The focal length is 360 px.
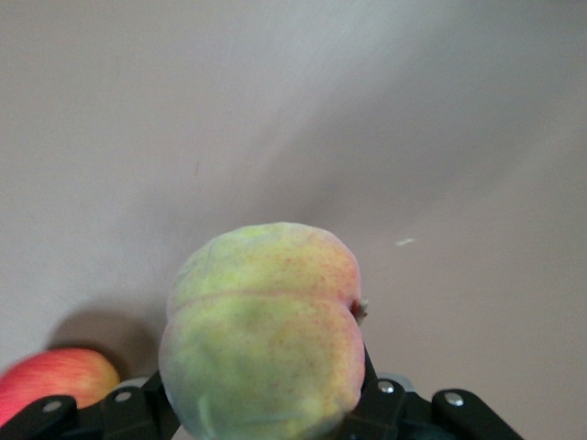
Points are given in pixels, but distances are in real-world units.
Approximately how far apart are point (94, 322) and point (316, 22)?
0.250m

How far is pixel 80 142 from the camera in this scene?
0.220m

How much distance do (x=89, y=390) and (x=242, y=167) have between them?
6.52 inches

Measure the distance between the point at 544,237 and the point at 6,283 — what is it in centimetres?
38.1

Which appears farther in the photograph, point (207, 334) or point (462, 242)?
point (462, 242)

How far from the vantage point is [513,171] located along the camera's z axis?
244 millimetres

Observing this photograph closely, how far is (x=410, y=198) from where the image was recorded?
244mm

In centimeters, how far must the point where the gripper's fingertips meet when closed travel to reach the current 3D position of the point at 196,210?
11.3

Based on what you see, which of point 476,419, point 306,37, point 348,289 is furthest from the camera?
point 306,37

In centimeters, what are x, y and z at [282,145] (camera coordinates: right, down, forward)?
(-0.8, -4.9, 22.9)

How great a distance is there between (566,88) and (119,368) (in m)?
0.367

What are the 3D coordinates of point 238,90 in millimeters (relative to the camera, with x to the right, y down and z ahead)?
(-35, -81, 219)

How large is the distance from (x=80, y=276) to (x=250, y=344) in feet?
0.630

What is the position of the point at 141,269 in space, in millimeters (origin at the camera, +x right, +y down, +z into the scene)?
(-106, 33, 243)

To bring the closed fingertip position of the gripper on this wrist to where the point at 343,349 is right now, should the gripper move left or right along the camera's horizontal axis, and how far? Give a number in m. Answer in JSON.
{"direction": "right", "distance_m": 0.025}

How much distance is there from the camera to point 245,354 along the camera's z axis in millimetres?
103

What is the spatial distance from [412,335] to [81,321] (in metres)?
0.243

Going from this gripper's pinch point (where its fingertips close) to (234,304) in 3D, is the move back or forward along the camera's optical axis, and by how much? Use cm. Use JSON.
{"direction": "back", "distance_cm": 5.3}

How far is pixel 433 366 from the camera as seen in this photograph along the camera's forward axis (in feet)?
0.916

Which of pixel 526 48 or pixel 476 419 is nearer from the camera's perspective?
pixel 476 419

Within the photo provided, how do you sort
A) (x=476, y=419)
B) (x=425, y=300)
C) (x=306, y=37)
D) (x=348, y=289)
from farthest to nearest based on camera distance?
1. (x=425, y=300)
2. (x=306, y=37)
3. (x=348, y=289)
4. (x=476, y=419)

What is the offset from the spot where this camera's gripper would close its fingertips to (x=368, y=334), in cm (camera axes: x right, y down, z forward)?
(6.6, 2.6, 10.5)

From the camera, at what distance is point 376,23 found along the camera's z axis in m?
0.215

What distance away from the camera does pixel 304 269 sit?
0.115 meters

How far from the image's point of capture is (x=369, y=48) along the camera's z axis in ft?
0.717

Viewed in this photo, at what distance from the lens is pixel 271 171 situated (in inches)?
9.17

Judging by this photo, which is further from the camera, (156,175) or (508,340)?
(508,340)
